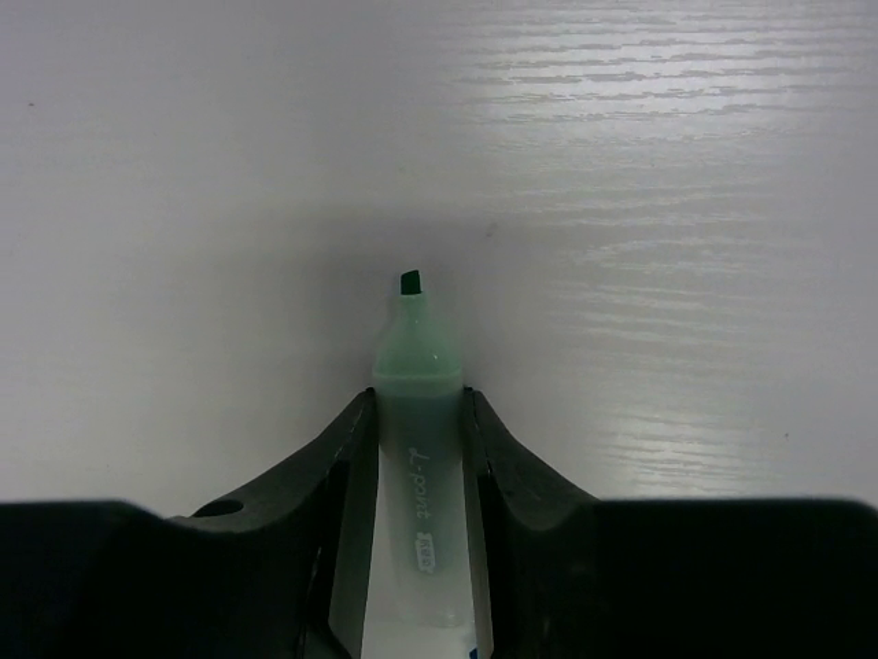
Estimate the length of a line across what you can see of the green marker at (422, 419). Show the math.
Actual size ~ 10.3 cm
Edge pixels: (407, 274), (444, 625)
Size in the image = sqrt((444 - 407)**2 + (625 - 274)**2) = 353 px
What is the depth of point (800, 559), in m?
0.032
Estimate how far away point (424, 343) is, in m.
0.139
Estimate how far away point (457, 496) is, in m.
0.151
